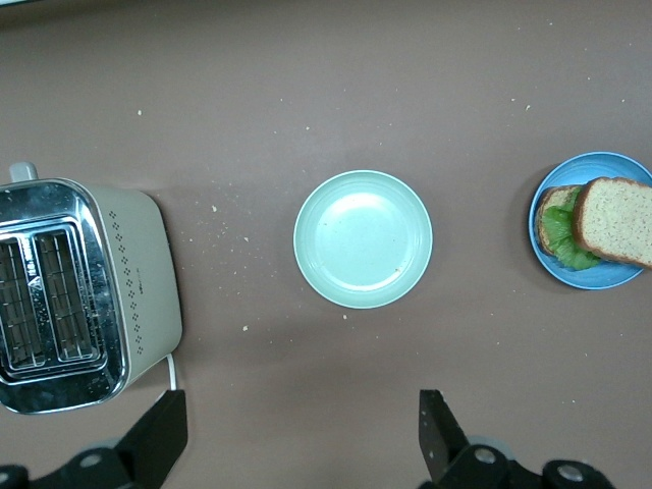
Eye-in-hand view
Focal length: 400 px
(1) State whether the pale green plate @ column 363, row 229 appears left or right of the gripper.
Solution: right
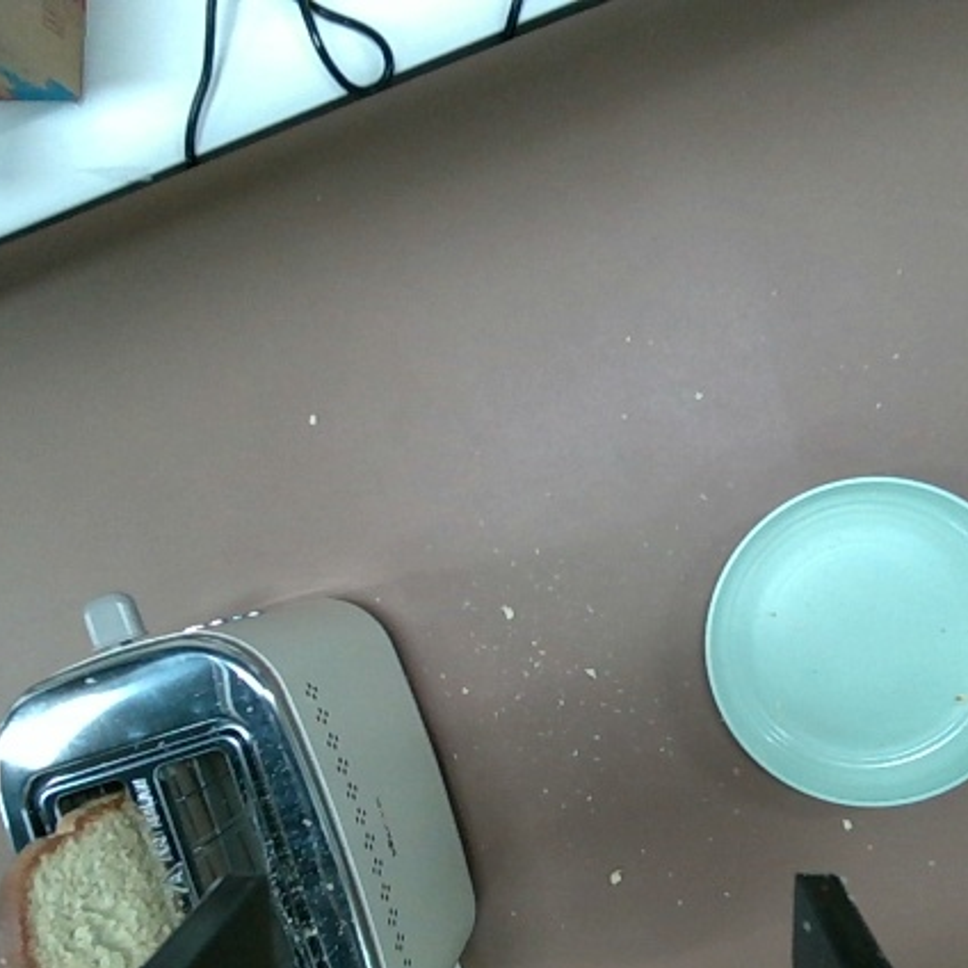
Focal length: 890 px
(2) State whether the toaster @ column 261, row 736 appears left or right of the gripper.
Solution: left
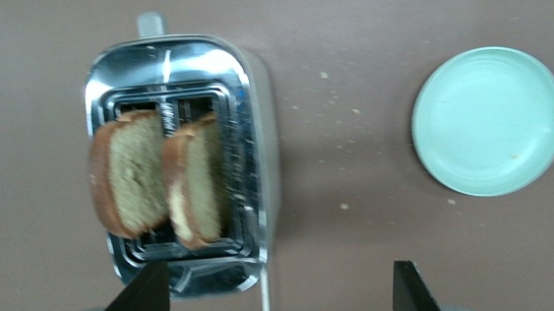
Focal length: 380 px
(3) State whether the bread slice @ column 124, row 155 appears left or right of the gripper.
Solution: left
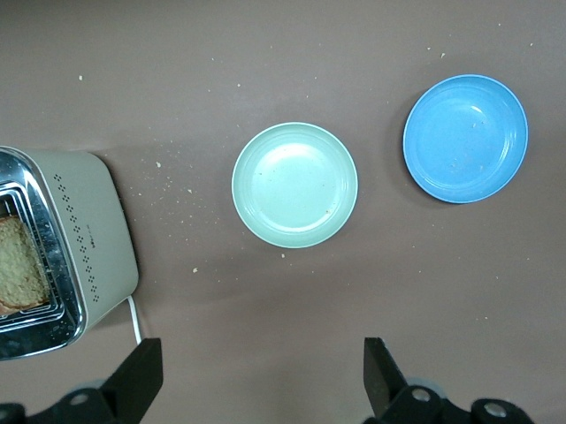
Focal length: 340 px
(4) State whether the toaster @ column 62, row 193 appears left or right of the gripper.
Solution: left
